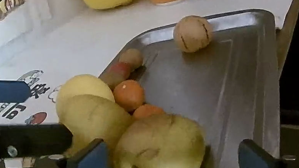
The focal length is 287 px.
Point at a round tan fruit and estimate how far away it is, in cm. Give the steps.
Position in the image: (193, 33)
Opposite edges: (174, 41), (211, 25)
Size in pixels = sqrt((211 - 174)**2 + (41 - 25)**2) = 40 px
True size ~ 4.8 cm
Depth = focal length * true size / size in pixels = 287 * 4.8 / 40 = 34.4 cm
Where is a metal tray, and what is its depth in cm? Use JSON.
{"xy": [246, 79], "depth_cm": 26.3}
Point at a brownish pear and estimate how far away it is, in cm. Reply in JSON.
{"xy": [160, 155], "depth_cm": 14.5}
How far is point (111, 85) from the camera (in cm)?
29.9
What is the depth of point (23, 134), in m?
0.12
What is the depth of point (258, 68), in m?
0.27
